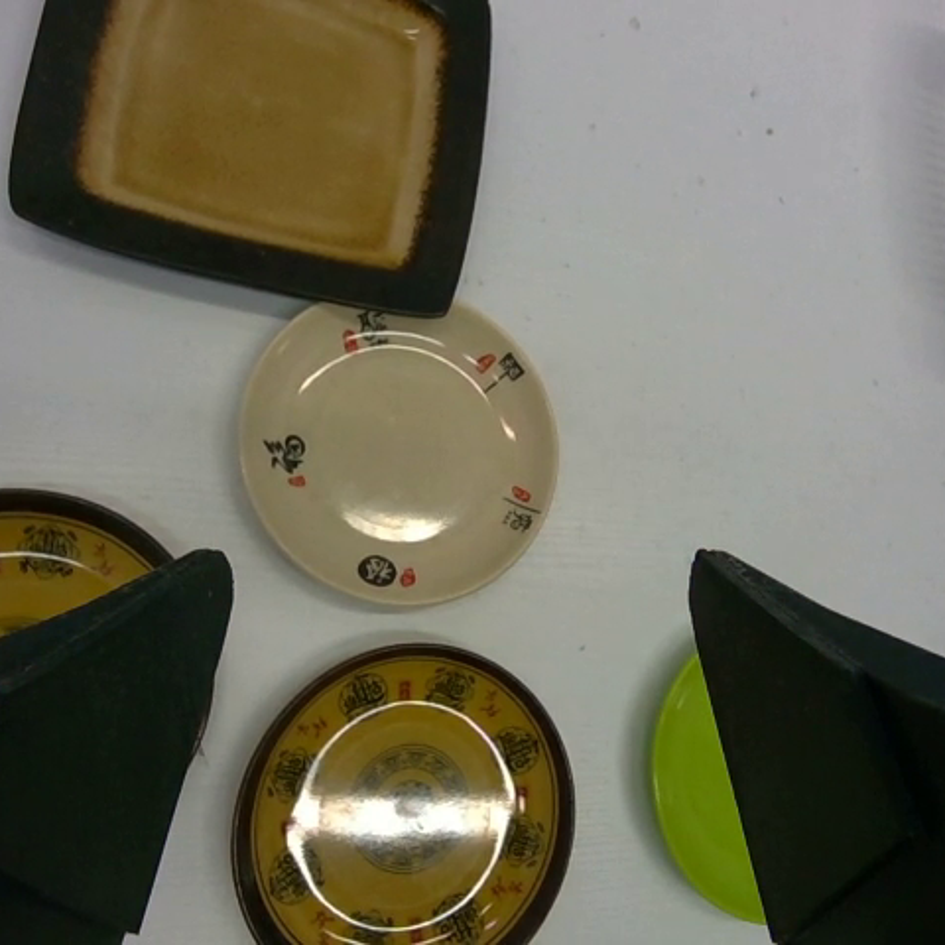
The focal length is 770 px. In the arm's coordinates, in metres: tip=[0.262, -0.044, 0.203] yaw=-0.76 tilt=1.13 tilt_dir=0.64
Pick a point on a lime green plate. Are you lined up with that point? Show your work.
Lime green plate: pixel (699, 816)
Going straight down, the gripper lands at: (319, 613)
Error right in the image ~ 0.189 m
Error up in the image ~ -0.097 m
Image right, in the arm's axes = (cos(yaw), sin(yaw)) = (cos(-0.76), sin(-0.76)) = (0.725, -0.689)
Image up, in the arm's axes = (-sin(yaw), cos(yaw)) = (0.689, 0.725)
Move = error right * image right + error up * image up = 0.189 * (0.725, -0.689) + (-0.097) * (0.689, 0.725) = (0.070, -0.201) m
New position = tip + move = (0.262, -0.044) + (0.070, -0.201) = (0.332, -0.245) m
Length of the move = sqrt(0.070**2 + (-0.201)**2) = 0.213 m
Lined up (within 0.02 m)? 0.213 >= 0.02, so no
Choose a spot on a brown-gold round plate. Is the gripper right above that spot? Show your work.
Brown-gold round plate: pixel (406, 798)
Going straight down, the gripper lands at: (319, 613)
Error right in the image ~ 0.040 m
Error up in the image ~ -0.080 m
Image right, in the arm's axes = (cos(yaw), sin(yaw)) = (cos(-0.76), sin(-0.76)) = (0.725, -0.689)
Image up, in the arm's axes = (-sin(yaw), cos(yaw)) = (0.689, 0.725)
Move = error right * image right + error up * image up = 0.040 * (0.725, -0.689) + (-0.080) * (0.689, 0.725) = (-0.026, -0.086) m
New position = tip + move = (0.262, -0.044) + (-0.026, -0.086) = (0.236, -0.130) m
Length of the move = sqrt((-0.026)**2 + (-0.086)**2) = 0.090 m
Lined up (within 0.02 m)? 0.090 >= 0.02, so no
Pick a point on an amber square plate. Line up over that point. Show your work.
Amber square plate: pixel (282, 146)
Going straight down, the gripper lands at: (319, 613)
Error right in the image ~ -0.028 m
Error up in the image ~ 0.221 m
Image right, in the arm's axes = (cos(yaw), sin(yaw)) = (cos(-0.76), sin(-0.76)) = (0.725, -0.689)
Image up, in the arm's axes = (-sin(yaw), cos(yaw)) = (0.689, 0.725)
Move = error right * image right + error up * image up = -0.028 * (0.725, -0.689) + 0.221 * (0.689, 0.725) = (0.132, 0.180) m
New position = tip + move = (0.262, -0.044) + (0.132, 0.180) = (0.394, 0.136) m
Length of the move = sqrt(0.132**2 + 0.180**2) = 0.223 m
Lined up before moving (within 0.02 m)? 0.223 >= 0.02, so no
